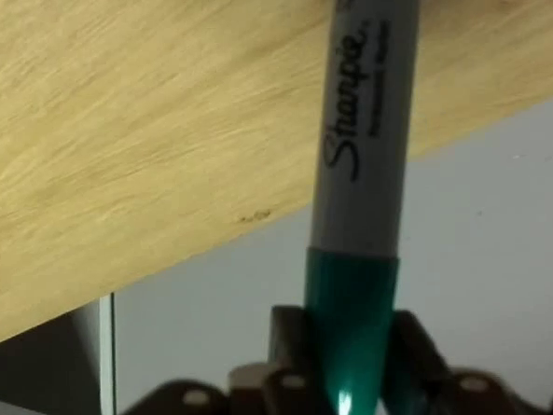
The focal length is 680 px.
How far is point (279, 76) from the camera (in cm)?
40.0
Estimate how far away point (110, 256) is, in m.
0.548
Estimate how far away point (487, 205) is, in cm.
75.0
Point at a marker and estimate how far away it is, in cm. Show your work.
Pixel: (352, 264)
Endpoints: (315, 190), (402, 197)
Size in pixels = √((402 − 315)² + (197 − 190)²) = 87 px
Real size ≈ 1.9 cm
Distance = focal length × real size ÷ size in pixels = 680 × 1.9 ÷ 87 = 14.9 cm
